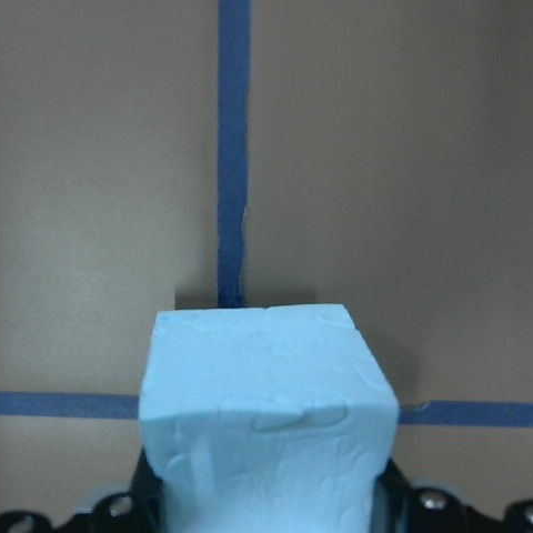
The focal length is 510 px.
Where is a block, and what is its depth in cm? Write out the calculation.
Location: (268, 408)
Edges: (140, 418), (396, 418)
Apparent span = 396 - 140 = 256 px
Real span: about 5.7 cm
Depth = focal length * real span / apparent span = 510 * 5.7 / 256 = 11.4 cm
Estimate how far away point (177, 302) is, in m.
0.180
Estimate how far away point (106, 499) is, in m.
0.110
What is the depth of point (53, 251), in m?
0.178
